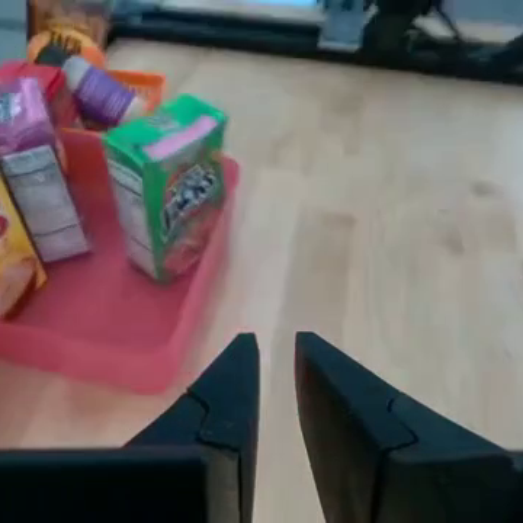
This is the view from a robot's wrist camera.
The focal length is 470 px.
To fix the centring error on the pink tray located at (122, 333), should the camera be rotated left or right? Answer: Left
Which side edge of the image, left or right, would the pink tray located at (122, 333) reach if pushed sideways along the longest route out? Answer: Right
The green box located at (169, 183) would end up on which side, left or right, if the picture were turned through 180°? Answer: Right
